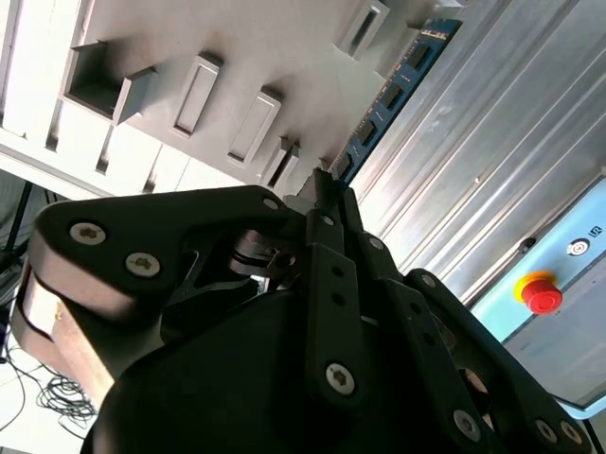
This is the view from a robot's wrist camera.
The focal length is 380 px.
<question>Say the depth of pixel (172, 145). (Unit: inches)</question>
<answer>Approx. 11.3 inches.</answer>
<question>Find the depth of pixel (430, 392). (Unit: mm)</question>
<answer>Approx. 72 millimetres.</answer>
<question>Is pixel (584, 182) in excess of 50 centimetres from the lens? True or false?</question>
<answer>False.</answer>
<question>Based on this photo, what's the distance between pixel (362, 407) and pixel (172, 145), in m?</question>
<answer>Approx. 0.265 metres.</answer>
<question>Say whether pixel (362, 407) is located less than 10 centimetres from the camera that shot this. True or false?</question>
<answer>True.</answer>
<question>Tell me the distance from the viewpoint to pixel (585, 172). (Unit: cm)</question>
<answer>Approx. 31.0 centimetres.</answer>
